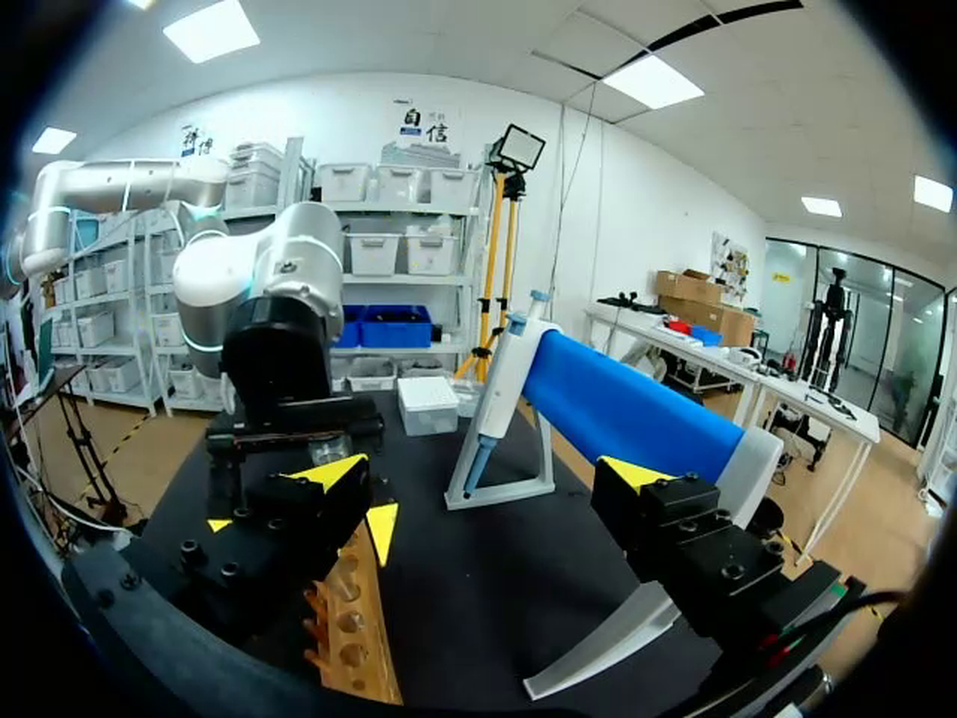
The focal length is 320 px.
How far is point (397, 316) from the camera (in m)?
2.088
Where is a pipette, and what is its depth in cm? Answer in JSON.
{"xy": [494, 403], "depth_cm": 29.1}
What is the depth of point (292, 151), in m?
1.292
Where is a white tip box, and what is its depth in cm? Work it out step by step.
Pixel: (426, 403)
Endpoints: (398, 408), (458, 402)
Size in the image = sqrt((458 - 398)**2 + (408 - 402)**2) = 60 px
True size ~ 11.3 cm
Depth = focal length * true size / size in the image = 320 * 11.3 / 60 = 60.3 cm
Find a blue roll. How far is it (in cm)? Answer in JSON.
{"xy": [636, 406], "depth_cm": 17.5}
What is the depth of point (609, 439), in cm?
18.7
